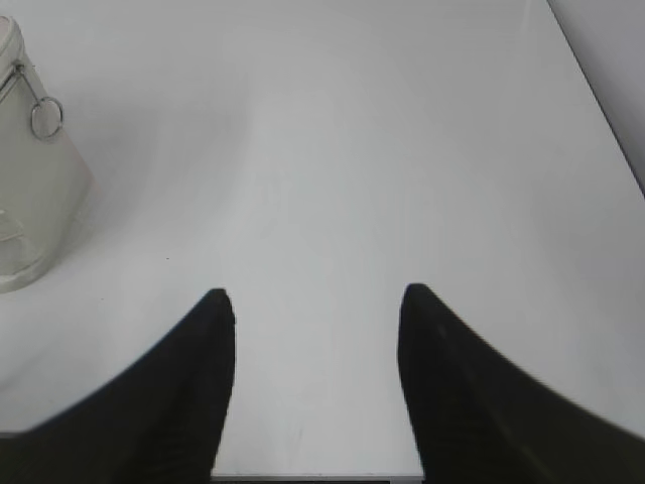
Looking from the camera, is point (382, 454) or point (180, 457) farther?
point (382, 454)

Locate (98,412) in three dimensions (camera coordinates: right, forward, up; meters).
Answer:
(-0.032, 0.071, -0.027)

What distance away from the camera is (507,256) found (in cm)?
38.7

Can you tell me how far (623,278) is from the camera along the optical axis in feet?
1.222

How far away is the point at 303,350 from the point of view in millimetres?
347

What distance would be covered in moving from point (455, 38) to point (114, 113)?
37.0 cm

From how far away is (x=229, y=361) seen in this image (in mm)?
112

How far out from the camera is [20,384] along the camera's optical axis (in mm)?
340

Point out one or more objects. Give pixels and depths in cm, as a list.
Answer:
- bag (30, 192): 35.5 cm

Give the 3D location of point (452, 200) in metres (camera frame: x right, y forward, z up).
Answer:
(0.108, 0.420, 0.020)

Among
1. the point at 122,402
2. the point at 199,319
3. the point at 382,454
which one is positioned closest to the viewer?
the point at 122,402

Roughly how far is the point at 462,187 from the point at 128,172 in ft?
0.976

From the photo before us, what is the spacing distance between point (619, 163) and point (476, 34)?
21.6 centimetres

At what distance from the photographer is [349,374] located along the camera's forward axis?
33.6 centimetres

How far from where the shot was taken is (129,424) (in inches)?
2.67

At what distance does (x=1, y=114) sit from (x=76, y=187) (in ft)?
0.377

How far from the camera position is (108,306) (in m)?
0.373
